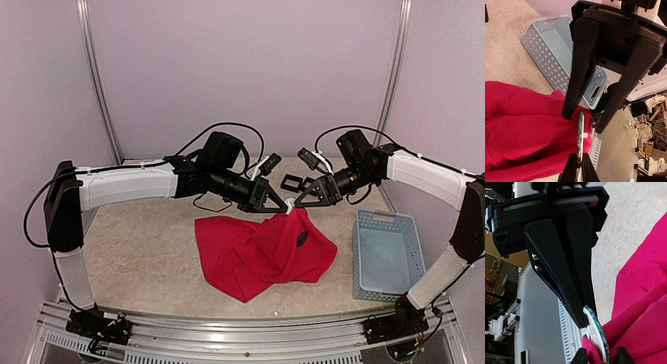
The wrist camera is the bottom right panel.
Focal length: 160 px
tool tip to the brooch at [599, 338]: 0.7 inches.
